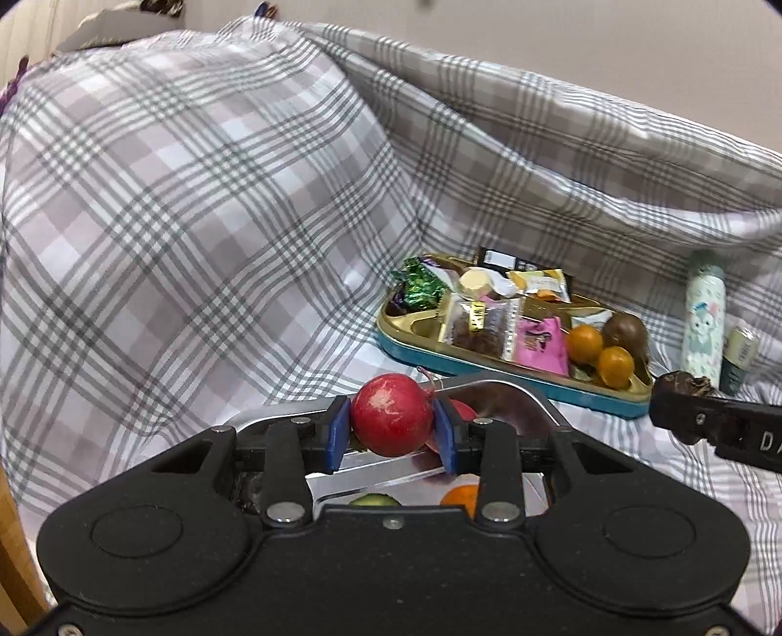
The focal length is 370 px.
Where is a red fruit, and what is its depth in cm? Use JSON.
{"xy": [392, 416], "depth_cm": 13.5}
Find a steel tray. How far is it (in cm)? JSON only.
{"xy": [416, 480], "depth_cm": 23.5}
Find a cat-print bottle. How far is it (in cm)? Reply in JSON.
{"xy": [704, 323], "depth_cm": 35.0}
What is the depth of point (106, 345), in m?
0.190
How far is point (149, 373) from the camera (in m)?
0.227
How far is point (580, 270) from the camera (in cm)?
47.0
